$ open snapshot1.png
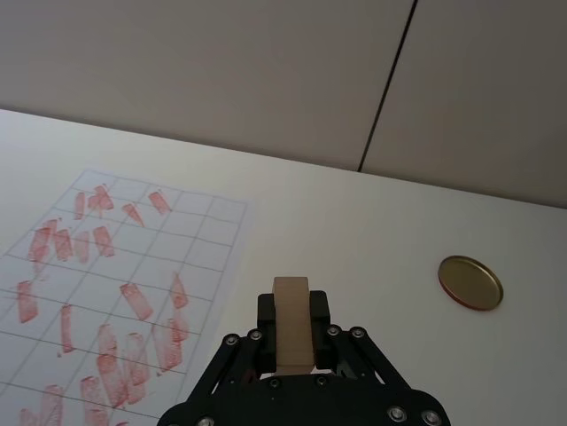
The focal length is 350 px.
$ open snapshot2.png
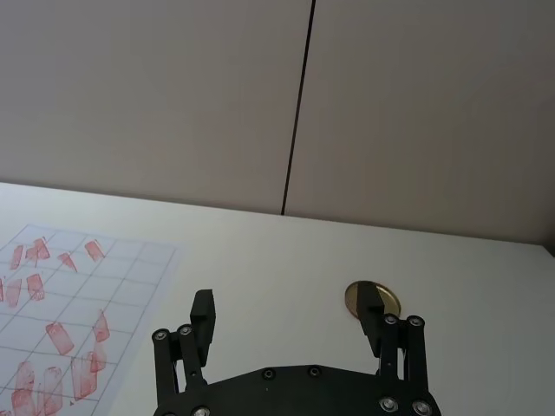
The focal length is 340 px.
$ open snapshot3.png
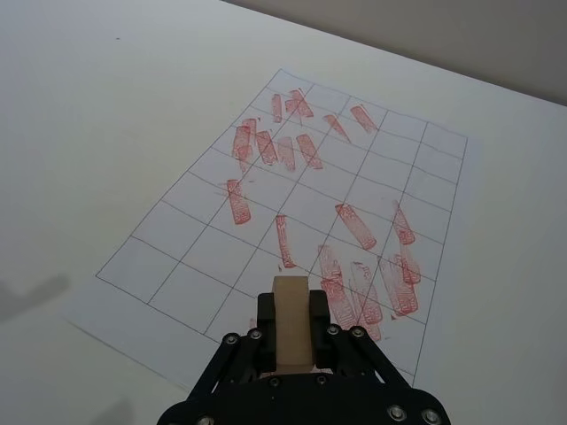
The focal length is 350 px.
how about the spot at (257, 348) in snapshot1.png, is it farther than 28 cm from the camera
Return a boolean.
false

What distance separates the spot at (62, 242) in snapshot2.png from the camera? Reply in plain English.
Somewhere near 41.8 cm.

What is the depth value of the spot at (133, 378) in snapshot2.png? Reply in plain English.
It's about 30.2 cm away.

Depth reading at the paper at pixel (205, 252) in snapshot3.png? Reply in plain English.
I'd say 23.8 cm.

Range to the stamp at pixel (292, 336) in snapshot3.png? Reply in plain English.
Somewhere near 15.9 cm.

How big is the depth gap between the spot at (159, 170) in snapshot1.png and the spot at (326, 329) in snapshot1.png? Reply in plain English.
Estimated 26.2 cm.

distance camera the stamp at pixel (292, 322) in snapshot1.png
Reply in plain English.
Somewhere near 16.0 cm.

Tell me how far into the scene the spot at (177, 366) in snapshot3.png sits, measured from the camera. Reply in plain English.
About 19.7 cm from the camera.

